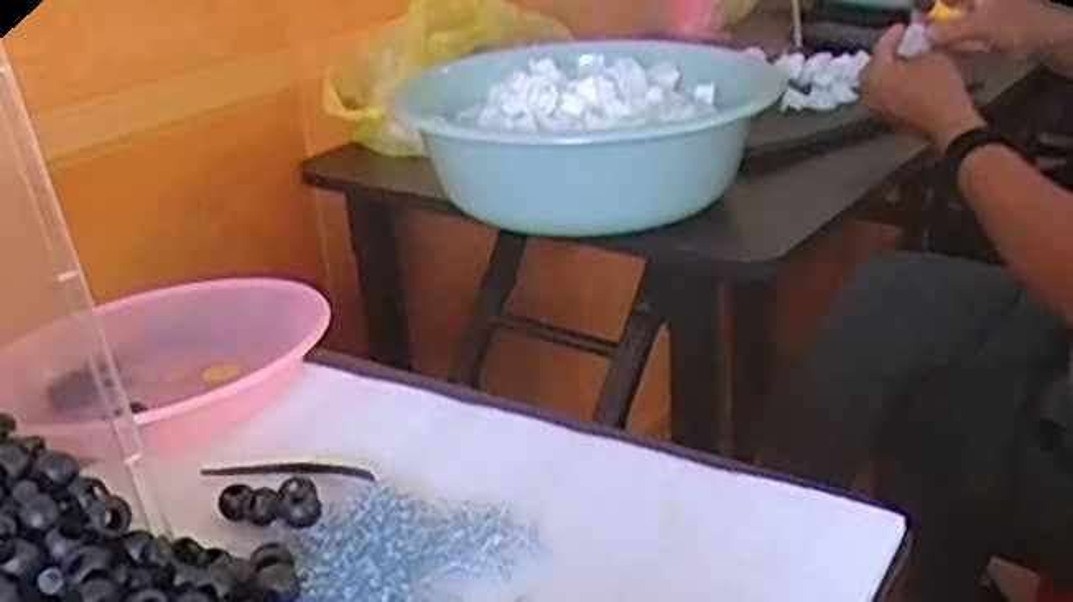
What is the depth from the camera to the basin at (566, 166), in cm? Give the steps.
Edges: (396, 92), (784, 92)
Real span parallel to the image plane: about 30.8 cm
Apparent span = 784 - 396 = 388 px
Focal length: about 1120 px
Depth = focal length * real span / apparent span = 1120 * 30.8 / 388 = 88.9 cm
